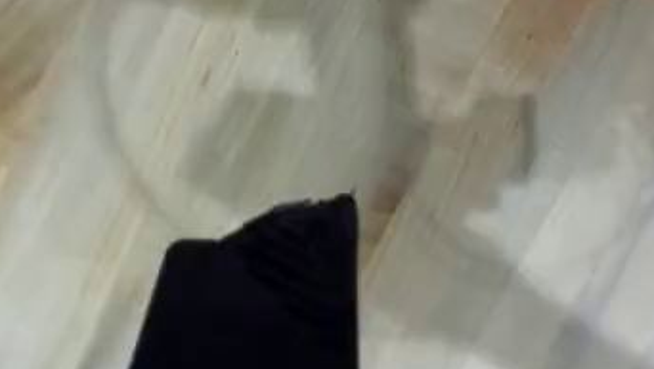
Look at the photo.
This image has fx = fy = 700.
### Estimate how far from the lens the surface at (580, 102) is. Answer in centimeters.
44.5 cm

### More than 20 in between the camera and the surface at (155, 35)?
no

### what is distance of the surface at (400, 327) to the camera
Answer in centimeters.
46.6 cm

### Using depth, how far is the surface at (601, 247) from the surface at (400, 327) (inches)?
5.7 in

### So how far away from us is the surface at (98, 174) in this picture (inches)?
17.6 in

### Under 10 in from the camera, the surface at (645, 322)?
no

